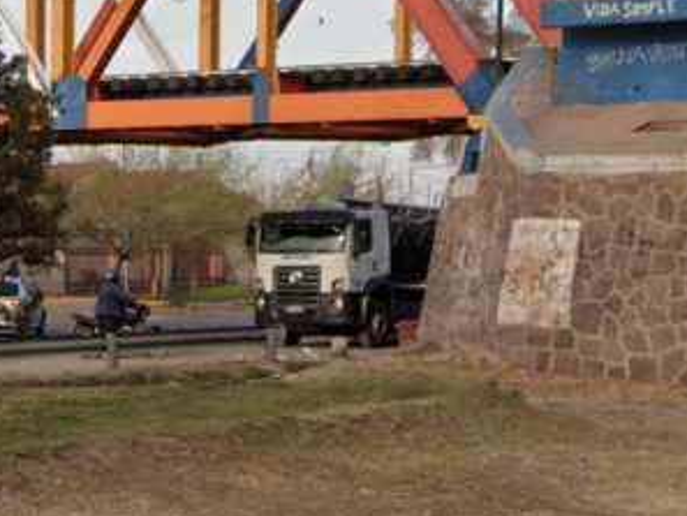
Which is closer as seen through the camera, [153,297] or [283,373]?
[283,373]

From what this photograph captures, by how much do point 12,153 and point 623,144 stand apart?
8419 mm

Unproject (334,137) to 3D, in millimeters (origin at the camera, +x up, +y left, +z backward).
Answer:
(2733, 232, -38954)

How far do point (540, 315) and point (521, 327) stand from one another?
12.2 inches

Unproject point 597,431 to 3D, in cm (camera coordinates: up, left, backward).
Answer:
(-174, -253, -1737)

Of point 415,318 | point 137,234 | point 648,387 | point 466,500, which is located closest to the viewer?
point 466,500

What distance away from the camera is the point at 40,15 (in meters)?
38.1

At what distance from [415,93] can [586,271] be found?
11095 mm

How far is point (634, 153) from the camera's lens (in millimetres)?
21899

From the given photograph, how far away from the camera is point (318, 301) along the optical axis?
3482 cm

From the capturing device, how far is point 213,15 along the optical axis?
117ft

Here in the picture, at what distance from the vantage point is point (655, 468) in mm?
15245

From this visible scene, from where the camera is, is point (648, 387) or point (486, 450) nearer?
point (486, 450)

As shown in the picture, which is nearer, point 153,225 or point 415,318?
point 415,318

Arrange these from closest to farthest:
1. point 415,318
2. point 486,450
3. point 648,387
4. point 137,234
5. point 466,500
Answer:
point 466,500
point 486,450
point 648,387
point 415,318
point 137,234

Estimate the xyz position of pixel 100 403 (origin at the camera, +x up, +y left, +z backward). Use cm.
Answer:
(-150, 249, -1740)

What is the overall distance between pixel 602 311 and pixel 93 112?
17266 mm

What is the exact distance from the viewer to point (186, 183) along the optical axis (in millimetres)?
66907

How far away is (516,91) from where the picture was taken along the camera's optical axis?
23.6 metres

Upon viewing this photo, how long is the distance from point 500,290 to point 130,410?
24.7 ft

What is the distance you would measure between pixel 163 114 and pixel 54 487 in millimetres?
23897

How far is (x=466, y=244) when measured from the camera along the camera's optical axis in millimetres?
24438

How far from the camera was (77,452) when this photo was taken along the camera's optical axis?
508 inches
